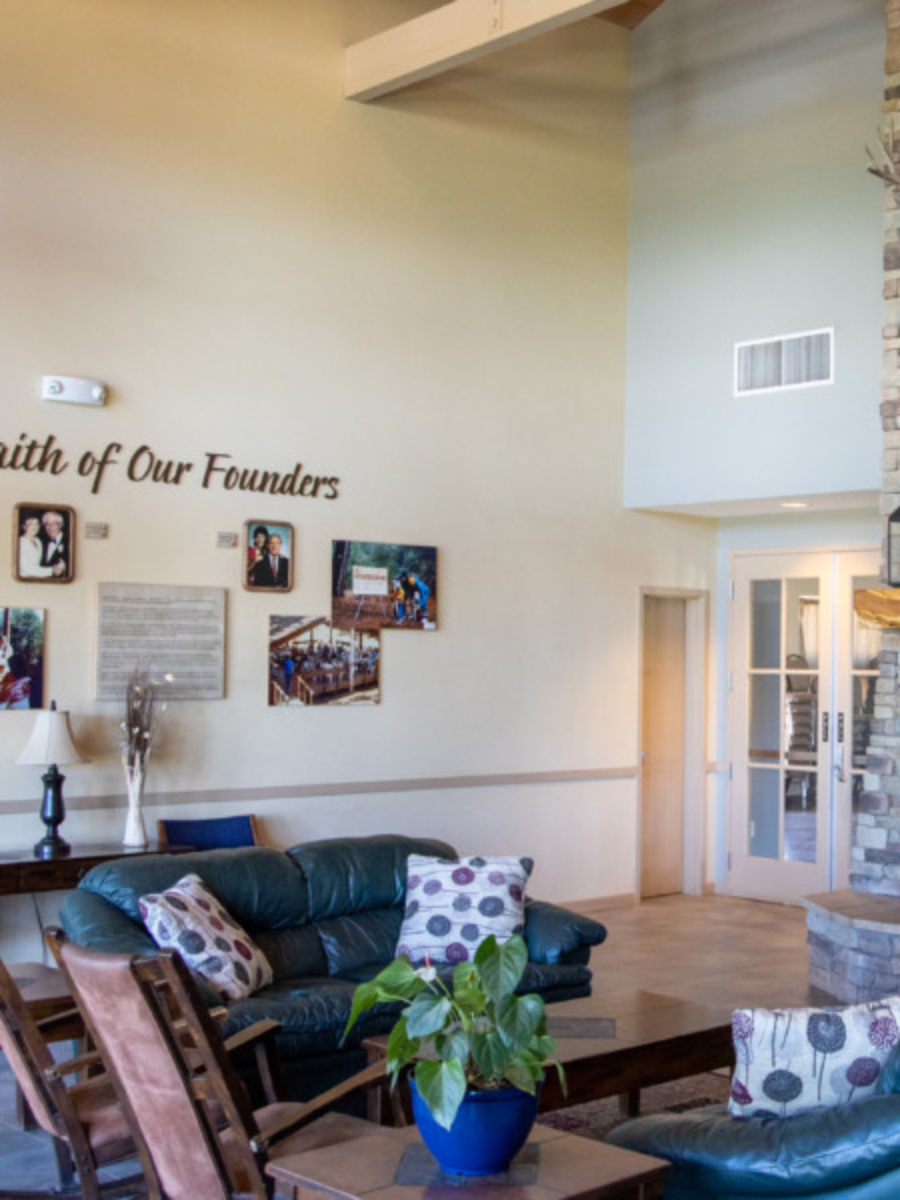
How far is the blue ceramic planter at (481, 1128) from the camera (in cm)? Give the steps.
Edges: (412, 1110), (537, 1110)
Actual span ≈ 25.4 cm
Apparent span = 537 − 412 = 125 px
Focal length ≈ 1540 px
Depth = focal length × actual span ÷ apparent span = 1540 × 25.4 ÷ 125 = 312.9 cm
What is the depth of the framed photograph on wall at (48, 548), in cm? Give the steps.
Edges: (45, 504), (45, 582)
Actual span ≈ 36.3 cm
Apparent span = 582 − 504 = 78 px
Depth = focal length × actual span ÷ apparent span = 1540 × 36.3 ÷ 78 = 716.7 cm
